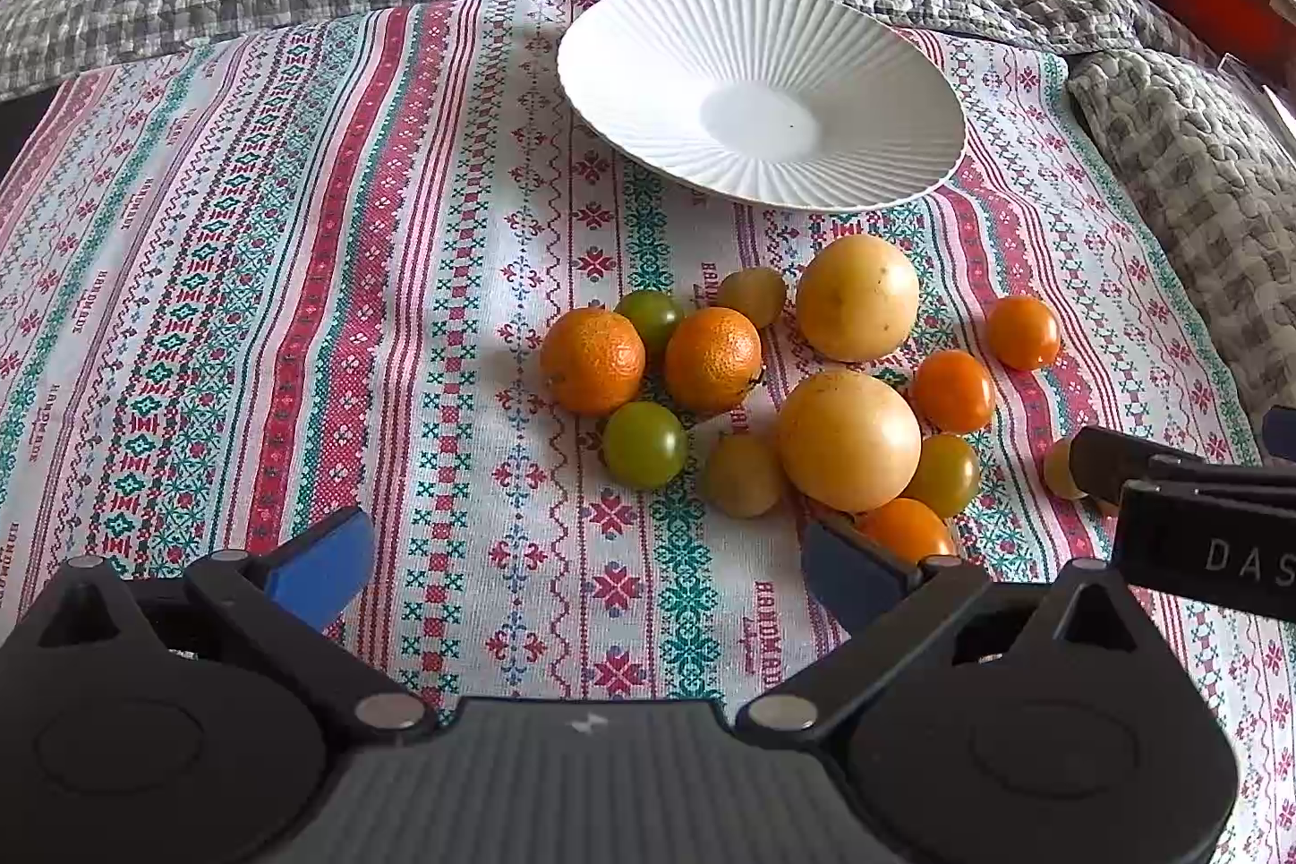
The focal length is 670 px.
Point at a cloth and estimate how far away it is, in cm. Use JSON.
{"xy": [261, 286], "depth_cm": 27.6}
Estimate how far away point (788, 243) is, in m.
0.289
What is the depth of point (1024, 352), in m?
0.240
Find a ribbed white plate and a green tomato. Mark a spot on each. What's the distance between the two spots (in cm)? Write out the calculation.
Ribbed white plate: pixel (754, 92), depth: about 34.5 cm
Green tomato: pixel (644, 440), depth: about 21.7 cm
Offset in the image plane: about 19.2 cm
Depth offset = 34.5 - 21.7 = 12.8 cm
Total distance = sqrt(offset in the image plane^2 + depth offset^2) = sqrt(19.2^2 + 12.8^2) = 23.1 cm
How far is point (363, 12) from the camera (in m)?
0.401
